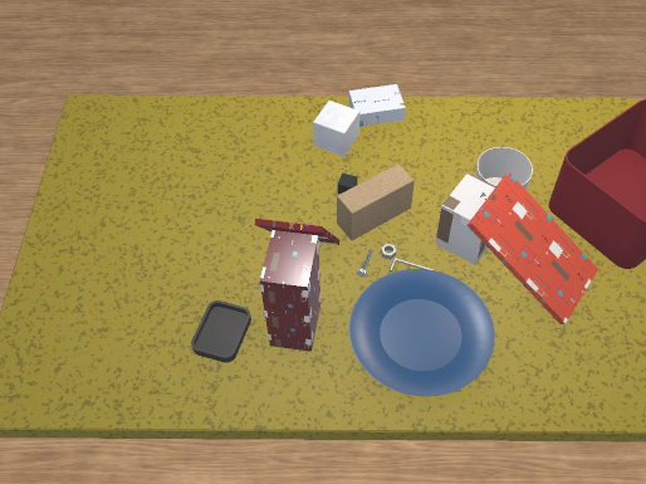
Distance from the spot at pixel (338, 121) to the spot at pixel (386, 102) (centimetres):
10.5
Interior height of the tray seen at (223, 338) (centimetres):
1.0
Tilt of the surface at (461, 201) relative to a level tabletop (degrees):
0
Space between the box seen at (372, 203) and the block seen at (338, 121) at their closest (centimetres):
10.2
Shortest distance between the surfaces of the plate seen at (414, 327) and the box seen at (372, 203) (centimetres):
8.4
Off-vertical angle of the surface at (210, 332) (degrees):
89
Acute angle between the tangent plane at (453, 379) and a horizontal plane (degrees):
17
